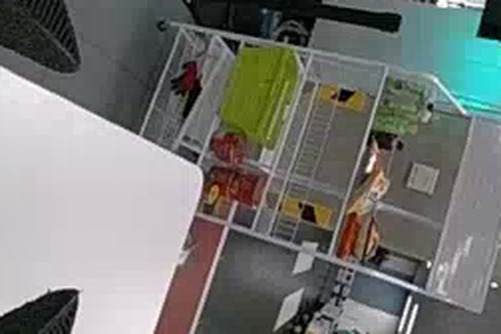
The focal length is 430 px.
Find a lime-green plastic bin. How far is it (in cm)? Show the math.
Position in the image: (259, 94)
Endpoints: (244, 133), (277, 46)
Span in pixels = √((277 − 244)² + (133 − 46)²) = 93 px
Real span ≈ 34.8 cm
Distance from the camera = focal length × real span / span in pixels = 430 × 34.8 / 93 = 160.9 cm
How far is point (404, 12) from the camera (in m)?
2.26
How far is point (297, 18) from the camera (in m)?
2.48
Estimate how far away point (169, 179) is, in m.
0.51
